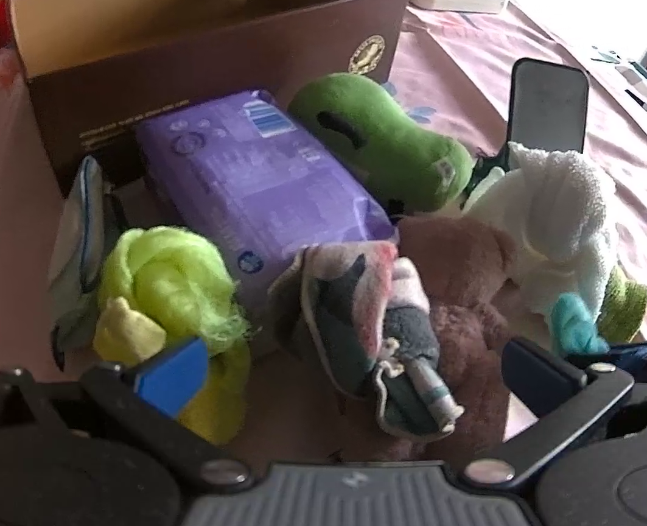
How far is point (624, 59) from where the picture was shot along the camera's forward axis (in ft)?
2.729

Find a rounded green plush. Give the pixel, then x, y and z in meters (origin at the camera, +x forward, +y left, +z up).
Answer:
(381,136), at (0.272, -0.035, 0.078)

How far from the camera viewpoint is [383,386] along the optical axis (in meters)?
0.168

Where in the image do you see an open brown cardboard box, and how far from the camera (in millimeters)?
(223, 81), 263 millimeters

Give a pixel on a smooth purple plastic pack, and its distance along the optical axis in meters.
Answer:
(254, 184), 0.232 meters

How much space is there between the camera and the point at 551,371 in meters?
0.100

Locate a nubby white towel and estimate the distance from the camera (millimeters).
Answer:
(558, 215), 233 millimeters

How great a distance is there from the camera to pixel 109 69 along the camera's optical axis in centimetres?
22.0

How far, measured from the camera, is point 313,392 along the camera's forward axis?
23.5 cm

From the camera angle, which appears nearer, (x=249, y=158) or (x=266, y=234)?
(x=266, y=234)

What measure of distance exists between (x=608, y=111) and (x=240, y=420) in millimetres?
544

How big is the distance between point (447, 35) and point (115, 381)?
55.4 cm

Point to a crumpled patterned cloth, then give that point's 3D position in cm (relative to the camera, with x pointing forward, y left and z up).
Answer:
(369, 312), at (17.1, -1.7, -1.9)

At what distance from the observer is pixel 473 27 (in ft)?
1.751

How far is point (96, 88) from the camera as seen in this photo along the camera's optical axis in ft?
0.738

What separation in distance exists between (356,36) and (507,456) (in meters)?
0.330

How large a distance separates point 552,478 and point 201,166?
0.223m

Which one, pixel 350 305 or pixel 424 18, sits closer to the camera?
pixel 350 305

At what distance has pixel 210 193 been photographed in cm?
22.7

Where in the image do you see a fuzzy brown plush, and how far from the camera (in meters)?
(467, 312), 0.221 meters

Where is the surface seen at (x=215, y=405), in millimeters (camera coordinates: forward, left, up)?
(182, 46, -60)

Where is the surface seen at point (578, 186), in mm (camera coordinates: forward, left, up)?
(228, -144, 42)

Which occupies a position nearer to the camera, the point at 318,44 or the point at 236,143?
the point at 236,143
